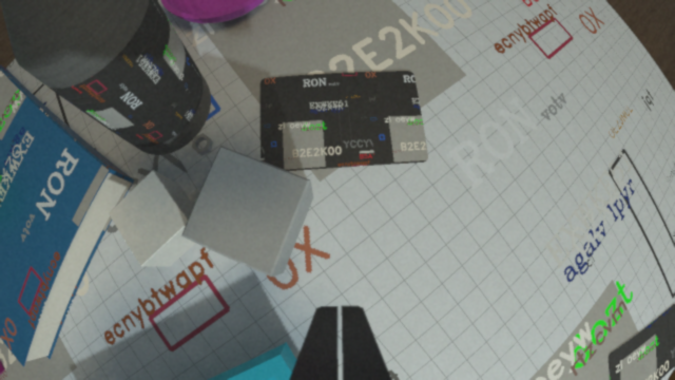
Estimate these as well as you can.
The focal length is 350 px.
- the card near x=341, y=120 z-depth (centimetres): 17.7
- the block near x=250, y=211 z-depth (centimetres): 12.8
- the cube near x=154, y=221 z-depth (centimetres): 13.4
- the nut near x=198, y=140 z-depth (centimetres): 17.1
